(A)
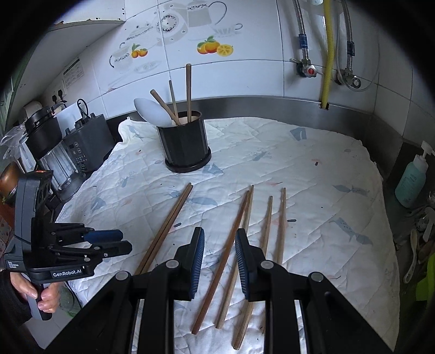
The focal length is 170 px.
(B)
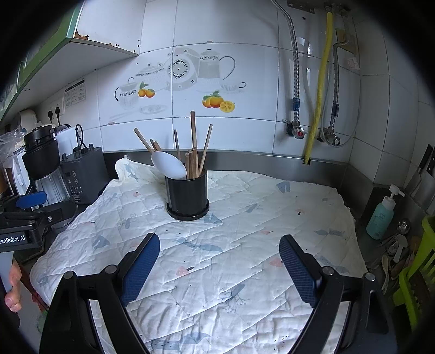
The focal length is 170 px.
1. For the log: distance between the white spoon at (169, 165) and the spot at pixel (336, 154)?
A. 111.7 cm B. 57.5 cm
B
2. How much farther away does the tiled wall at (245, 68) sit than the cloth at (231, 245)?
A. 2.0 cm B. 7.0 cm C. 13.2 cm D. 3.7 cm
B
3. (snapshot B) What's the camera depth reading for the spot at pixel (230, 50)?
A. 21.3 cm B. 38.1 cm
B
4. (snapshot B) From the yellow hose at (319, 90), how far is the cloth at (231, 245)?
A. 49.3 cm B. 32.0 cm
A
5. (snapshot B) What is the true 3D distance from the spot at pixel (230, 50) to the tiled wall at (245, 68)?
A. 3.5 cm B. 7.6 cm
B
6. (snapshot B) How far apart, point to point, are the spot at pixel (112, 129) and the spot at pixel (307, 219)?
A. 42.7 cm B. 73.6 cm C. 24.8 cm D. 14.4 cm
B
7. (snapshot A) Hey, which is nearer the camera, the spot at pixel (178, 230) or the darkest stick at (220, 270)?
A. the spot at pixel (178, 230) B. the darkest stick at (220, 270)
B
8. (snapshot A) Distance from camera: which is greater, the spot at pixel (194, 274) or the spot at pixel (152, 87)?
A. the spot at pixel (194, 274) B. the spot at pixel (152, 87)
B
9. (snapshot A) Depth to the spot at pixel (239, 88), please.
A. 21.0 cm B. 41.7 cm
B
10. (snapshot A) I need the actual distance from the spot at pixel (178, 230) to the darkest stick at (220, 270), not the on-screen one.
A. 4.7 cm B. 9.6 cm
B
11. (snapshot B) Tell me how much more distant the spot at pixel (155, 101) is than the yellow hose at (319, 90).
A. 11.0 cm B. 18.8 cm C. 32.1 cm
A
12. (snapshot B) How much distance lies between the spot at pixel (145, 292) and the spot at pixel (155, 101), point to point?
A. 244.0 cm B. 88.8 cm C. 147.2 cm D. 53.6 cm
D
